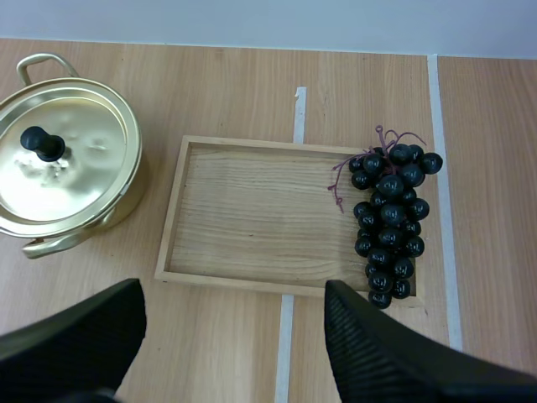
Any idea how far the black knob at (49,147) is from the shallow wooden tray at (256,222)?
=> 20.7 cm.
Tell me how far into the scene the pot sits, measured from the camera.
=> 30.5 cm.
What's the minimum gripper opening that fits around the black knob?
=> 2.2 cm.
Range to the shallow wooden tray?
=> 34.9 cm.
